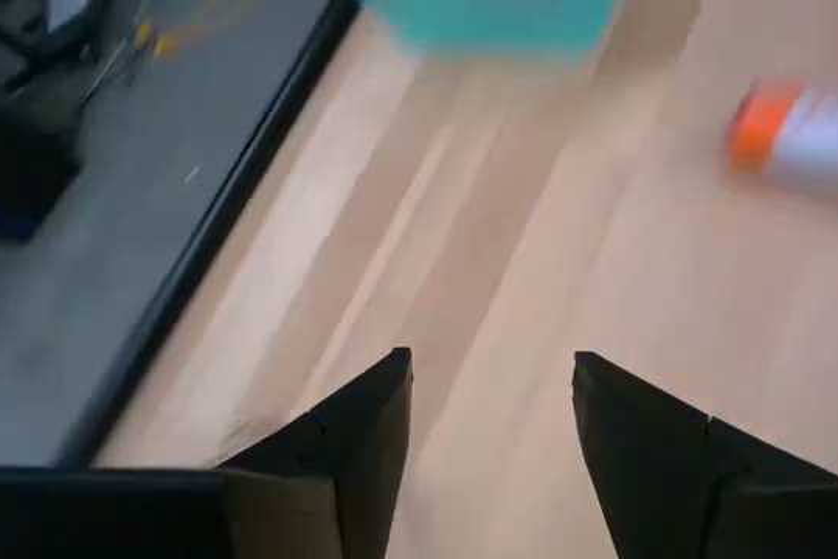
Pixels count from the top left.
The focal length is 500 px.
How much up or down, in gripper terms, separates the jaws' aim from the bottle located at (x=832, y=140)? A rough figure will do.
Up 40 mm.
Report the distance the bottle located at (x=832, y=140) lies ahead of the fingertips along the gripper's heading. A rough figure will do.
Roughly 136 mm.
left/right distance from the fingertips to the bottle located at (x=832, y=140)
A rough figure will do.
Right 164 mm.
